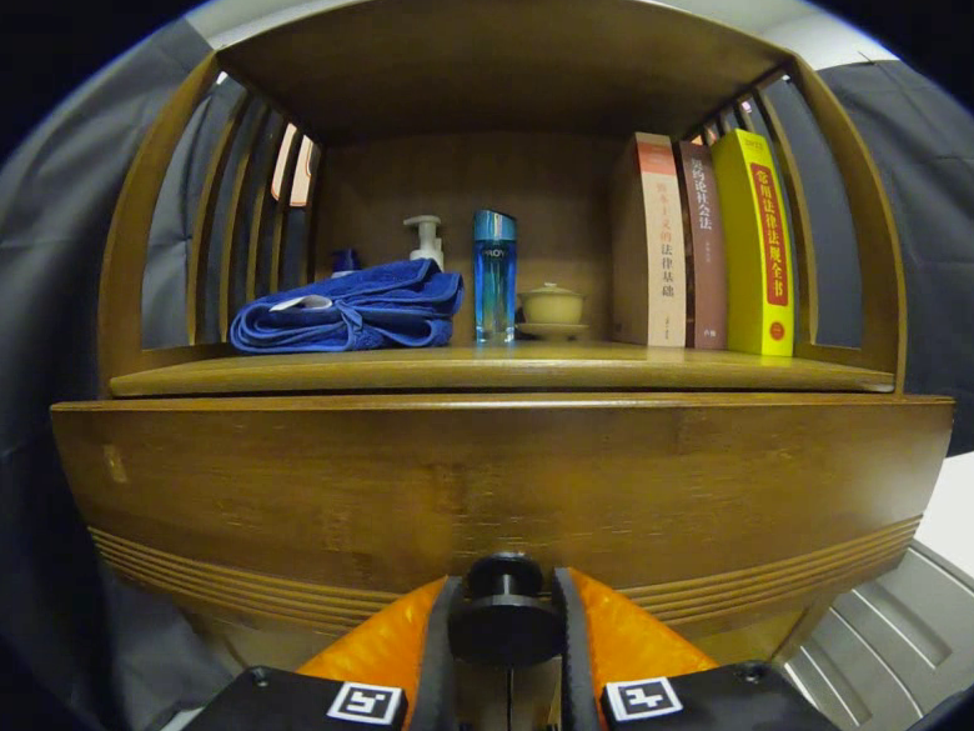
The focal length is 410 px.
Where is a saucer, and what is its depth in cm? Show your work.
Location: (555, 333)
Endpoints: (520, 331), (581, 331)
Span in the image = 581 - 520 = 61 px
Real span ≈ 7.0 cm
Distance from the camera = focal length * real span / span in the image = 410 * 7.0 / 61 = 47.0 cm
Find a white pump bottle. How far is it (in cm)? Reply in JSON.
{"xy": [425, 239], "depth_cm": 46.1}
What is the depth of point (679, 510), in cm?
15.1
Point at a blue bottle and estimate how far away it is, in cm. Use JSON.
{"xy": [495, 276], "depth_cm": 45.4}
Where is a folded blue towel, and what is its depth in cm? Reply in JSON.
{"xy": [349, 310], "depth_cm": 26.8}
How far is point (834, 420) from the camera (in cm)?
14.4
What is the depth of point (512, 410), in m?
0.142
